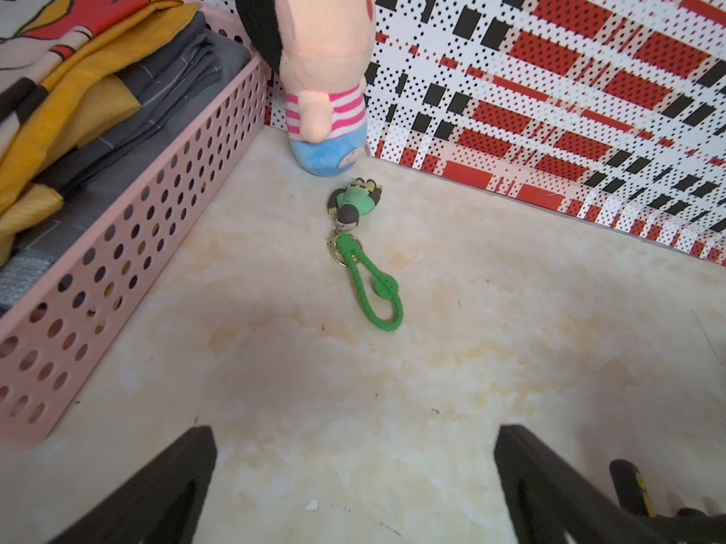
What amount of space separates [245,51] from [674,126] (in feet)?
1.594

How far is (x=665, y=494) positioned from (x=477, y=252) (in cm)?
23.0

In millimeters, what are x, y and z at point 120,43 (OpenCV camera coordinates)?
(-160, -141, 194)

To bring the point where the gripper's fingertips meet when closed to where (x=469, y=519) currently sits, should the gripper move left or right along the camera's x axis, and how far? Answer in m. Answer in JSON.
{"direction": "right", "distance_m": 0.069}

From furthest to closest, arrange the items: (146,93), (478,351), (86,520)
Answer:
(478,351) → (146,93) → (86,520)

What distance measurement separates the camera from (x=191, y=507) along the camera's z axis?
0.287ft

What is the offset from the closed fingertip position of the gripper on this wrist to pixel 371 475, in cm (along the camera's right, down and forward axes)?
(0.8, 7.0, 9.7)

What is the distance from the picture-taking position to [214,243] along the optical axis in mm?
245

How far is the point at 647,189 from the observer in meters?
0.443

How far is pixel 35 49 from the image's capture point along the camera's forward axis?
0.172 metres

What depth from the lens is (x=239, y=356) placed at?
0.677ft

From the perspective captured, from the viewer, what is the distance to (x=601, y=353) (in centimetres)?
30.6

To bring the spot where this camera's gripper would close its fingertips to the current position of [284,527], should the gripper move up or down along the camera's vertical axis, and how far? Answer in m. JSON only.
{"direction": "down", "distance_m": 0.082}

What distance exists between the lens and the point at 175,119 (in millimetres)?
219

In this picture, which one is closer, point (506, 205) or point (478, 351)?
point (478, 351)

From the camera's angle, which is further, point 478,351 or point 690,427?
point 690,427

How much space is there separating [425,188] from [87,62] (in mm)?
305

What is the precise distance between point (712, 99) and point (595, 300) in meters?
0.243

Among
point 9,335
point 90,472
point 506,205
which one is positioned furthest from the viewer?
point 506,205

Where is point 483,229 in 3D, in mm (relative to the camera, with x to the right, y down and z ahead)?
(139, -46, 356)

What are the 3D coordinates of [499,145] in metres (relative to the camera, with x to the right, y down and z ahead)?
(0.177, -0.154, 0.401)

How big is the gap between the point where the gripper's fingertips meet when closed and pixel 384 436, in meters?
0.126

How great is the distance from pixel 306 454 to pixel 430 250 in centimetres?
20.5

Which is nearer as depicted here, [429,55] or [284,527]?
[284,527]

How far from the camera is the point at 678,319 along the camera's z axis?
14.54 inches

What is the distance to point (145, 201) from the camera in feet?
0.563

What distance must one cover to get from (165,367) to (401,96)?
0.346 meters
